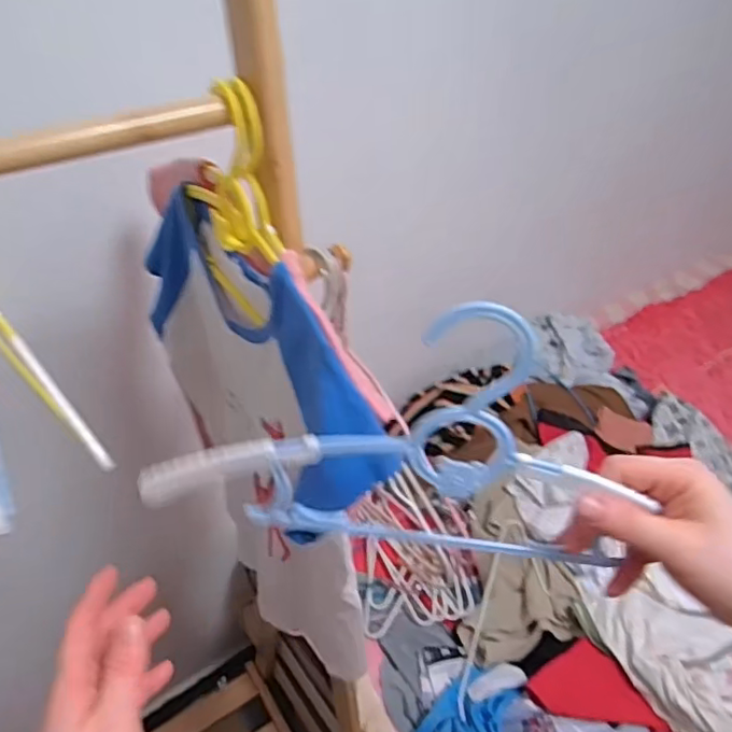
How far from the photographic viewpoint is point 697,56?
1621 mm

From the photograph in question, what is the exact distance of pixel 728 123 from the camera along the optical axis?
170.5 cm

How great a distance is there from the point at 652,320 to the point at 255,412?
53.66 inches

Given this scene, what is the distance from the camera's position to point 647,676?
34.27 inches

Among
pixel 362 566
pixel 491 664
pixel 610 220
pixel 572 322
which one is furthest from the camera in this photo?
pixel 610 220

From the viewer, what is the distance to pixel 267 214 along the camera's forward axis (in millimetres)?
444

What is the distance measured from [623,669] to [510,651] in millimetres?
160

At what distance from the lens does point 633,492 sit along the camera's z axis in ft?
1.153

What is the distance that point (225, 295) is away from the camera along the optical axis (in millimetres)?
530

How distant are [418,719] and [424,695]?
0.035 metres

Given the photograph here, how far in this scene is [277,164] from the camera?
424 mm

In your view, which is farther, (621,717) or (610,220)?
(610,220)

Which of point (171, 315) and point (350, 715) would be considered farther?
point (350, 715)

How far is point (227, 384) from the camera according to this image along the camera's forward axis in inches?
25.31

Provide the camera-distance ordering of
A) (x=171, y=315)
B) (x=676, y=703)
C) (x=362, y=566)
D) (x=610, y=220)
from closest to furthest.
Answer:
(x=171, y=315) < (x=676, y=703) < (x=362, y=566) < (x=610, y=220)

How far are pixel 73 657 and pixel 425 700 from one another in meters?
0.741

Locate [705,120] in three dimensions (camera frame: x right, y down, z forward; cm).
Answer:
(91.5, -66.3, 172.6)

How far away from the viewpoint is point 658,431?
1.323 m

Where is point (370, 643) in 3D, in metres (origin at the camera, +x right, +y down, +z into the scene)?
(0.008, 0.447, 1.032)

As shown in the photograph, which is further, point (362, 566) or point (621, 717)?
point (362, 566)

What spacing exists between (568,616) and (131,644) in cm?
81.6

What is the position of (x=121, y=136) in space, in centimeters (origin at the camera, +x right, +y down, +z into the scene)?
(-14.3, -13.4, 37.4)

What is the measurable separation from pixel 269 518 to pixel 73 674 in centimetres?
13.1
